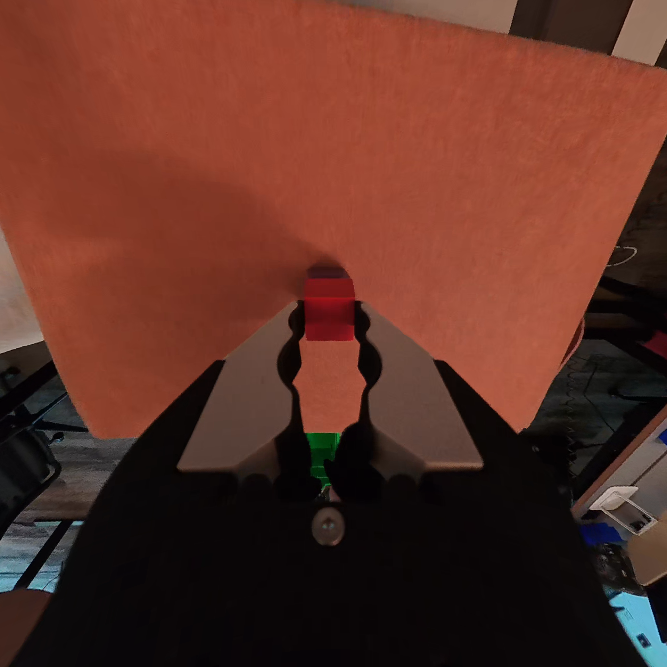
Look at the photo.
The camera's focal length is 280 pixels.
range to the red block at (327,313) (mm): 138
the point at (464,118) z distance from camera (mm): 155
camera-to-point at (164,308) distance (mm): 180
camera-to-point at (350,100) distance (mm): 149
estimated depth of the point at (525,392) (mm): 234
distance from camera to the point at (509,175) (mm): 167
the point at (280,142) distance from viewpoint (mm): 154
